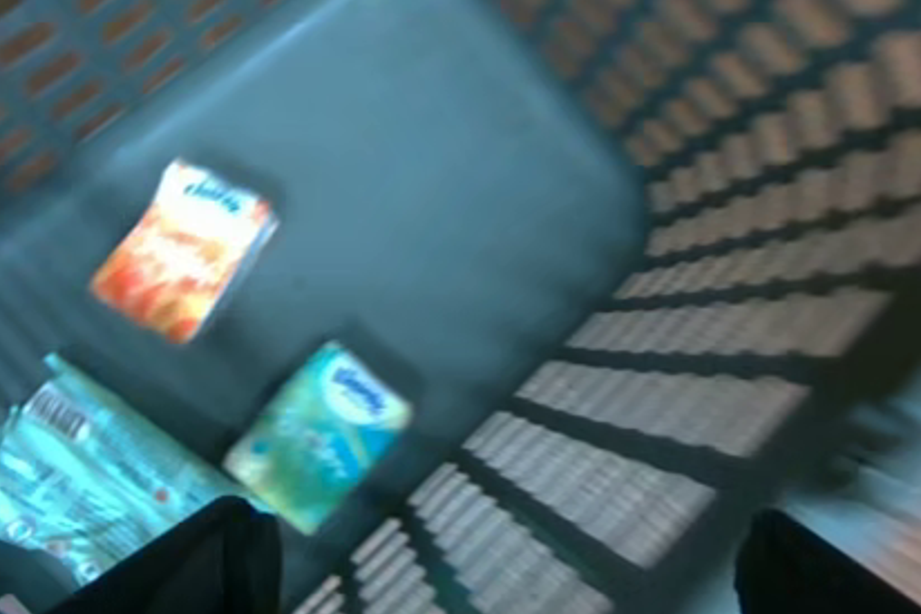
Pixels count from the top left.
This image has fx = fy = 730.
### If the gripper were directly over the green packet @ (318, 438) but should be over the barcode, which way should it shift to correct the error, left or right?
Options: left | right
left

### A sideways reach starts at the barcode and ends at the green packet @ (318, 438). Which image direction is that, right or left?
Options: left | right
right

